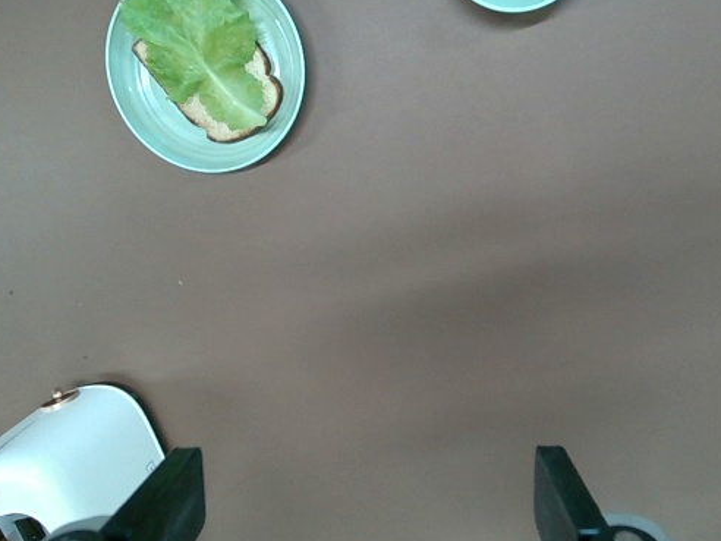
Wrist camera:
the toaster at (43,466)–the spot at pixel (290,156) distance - 37.5 centimetres
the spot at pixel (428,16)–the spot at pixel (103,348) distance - 52.0 centimetres
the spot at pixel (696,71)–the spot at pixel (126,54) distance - 54.8 centimetres
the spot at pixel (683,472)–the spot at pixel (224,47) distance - 65.2 centimetres
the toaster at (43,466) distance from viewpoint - 55.9 centimetres
